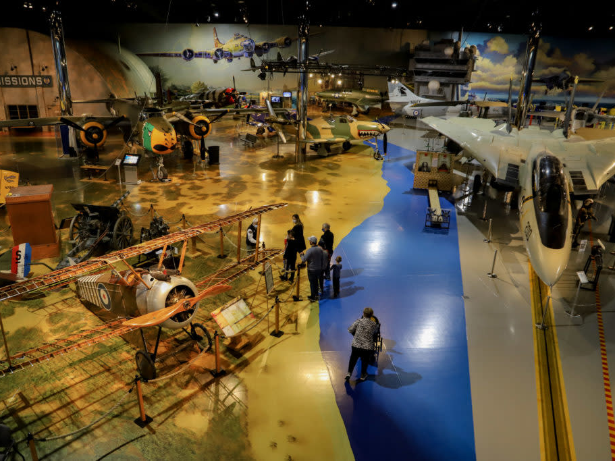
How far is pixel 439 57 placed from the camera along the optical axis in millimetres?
36212

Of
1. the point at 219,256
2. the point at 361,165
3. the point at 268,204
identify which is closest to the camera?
the point at 219,256

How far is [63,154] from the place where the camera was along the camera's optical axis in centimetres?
2251

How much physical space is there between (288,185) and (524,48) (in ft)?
111

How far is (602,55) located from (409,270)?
132 feet

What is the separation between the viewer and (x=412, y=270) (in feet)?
37.7

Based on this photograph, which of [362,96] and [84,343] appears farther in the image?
[362,96]

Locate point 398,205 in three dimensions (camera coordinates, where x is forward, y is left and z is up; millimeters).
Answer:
(16624, -3712, 1021)

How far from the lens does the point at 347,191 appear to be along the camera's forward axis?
17994 millimetres

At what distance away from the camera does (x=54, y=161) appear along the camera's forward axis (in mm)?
21271

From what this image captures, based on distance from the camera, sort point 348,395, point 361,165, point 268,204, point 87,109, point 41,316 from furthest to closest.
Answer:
point 87,109
point 361,165
point 268,204
point 41,316
point 348,395

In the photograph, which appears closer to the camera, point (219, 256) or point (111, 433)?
point (111, 433)

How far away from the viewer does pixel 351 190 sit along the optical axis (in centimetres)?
1820

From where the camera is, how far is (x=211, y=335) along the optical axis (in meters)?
8.43

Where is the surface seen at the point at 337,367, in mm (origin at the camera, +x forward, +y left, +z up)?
(7693, -573, -2605)

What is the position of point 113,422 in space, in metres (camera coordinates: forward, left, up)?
(6.23, 3.05, -3.01)

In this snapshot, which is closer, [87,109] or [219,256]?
[219,256]

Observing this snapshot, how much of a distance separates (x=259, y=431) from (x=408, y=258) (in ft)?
24.2

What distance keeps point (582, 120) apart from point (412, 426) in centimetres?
3046

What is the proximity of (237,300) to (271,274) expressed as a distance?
114cm

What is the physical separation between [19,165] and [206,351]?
1854 cm

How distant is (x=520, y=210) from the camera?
37.9 ft

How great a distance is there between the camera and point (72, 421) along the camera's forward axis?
621cm
